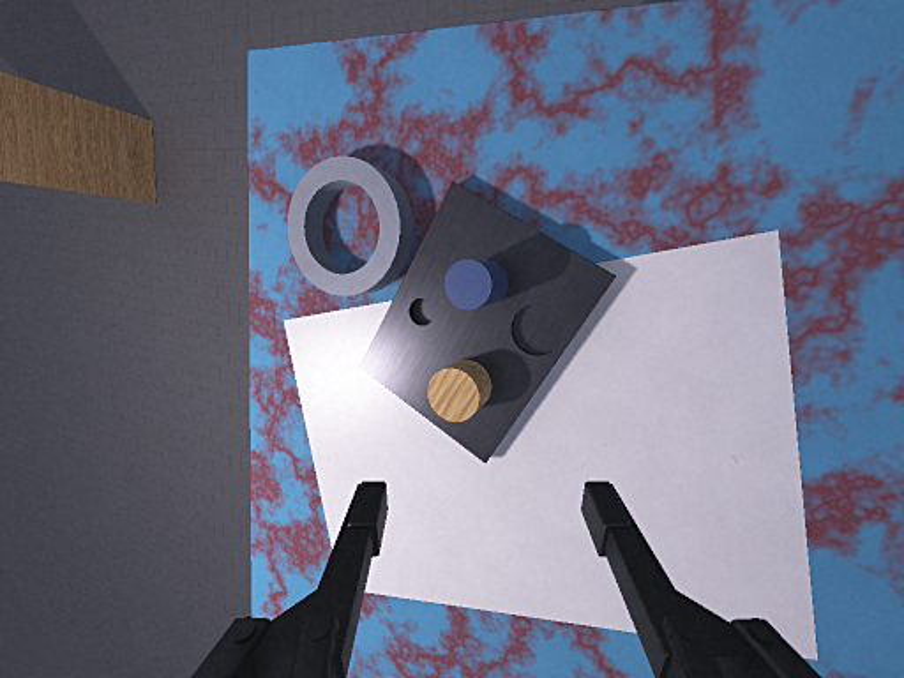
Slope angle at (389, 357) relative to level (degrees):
0 degrees
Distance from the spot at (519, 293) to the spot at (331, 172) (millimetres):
185mm
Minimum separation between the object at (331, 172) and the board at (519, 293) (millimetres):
10mm
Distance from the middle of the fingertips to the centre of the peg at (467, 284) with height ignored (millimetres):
83mm
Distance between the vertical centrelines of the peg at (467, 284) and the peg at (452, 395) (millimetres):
83mm
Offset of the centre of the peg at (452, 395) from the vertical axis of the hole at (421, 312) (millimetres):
70mm
